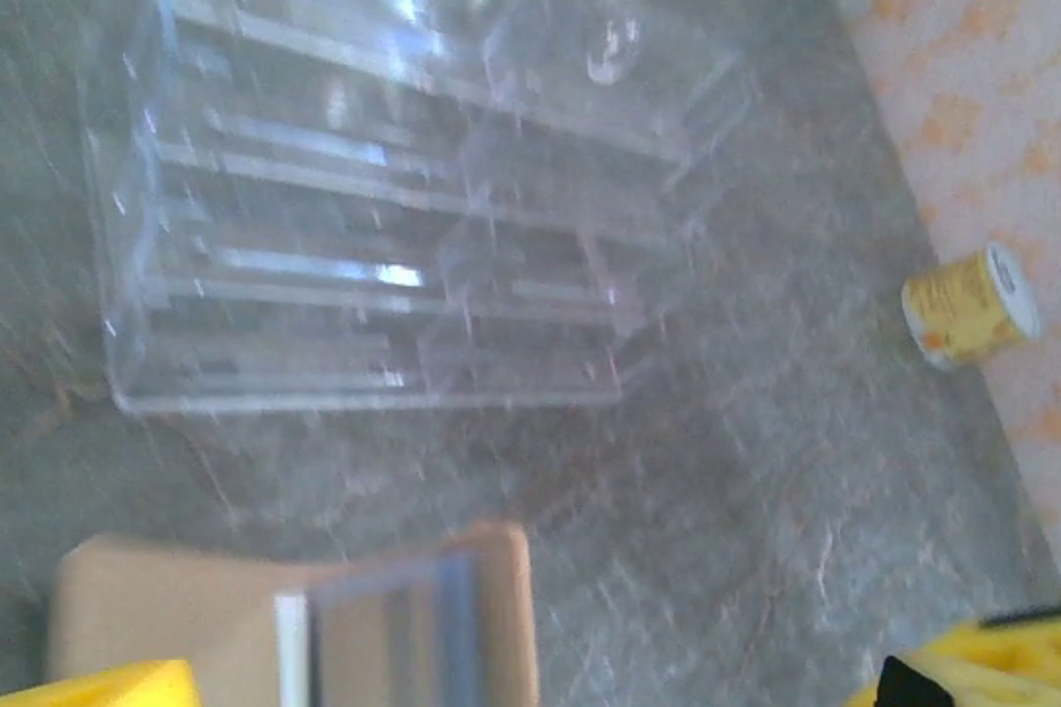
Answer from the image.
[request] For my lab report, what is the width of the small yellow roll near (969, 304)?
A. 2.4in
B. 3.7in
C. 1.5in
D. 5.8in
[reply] B
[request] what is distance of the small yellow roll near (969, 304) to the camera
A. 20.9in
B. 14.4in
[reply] A
